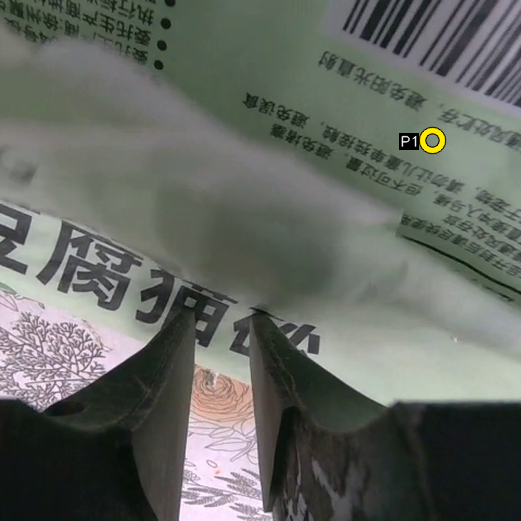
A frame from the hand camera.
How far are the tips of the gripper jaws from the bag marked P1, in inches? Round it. Around 3 inches
